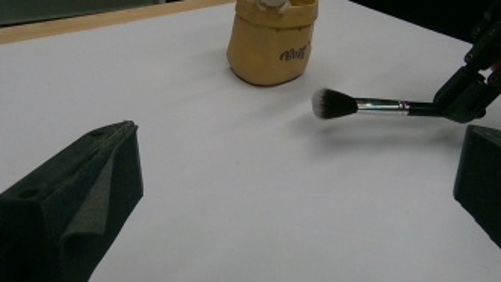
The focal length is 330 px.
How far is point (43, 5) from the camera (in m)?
1.433
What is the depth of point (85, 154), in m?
0.068
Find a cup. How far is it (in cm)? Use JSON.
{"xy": [272, 33], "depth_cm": 28.9}
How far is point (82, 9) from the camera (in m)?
1.541
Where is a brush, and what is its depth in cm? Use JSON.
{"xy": [334, 104], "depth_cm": 24.9}
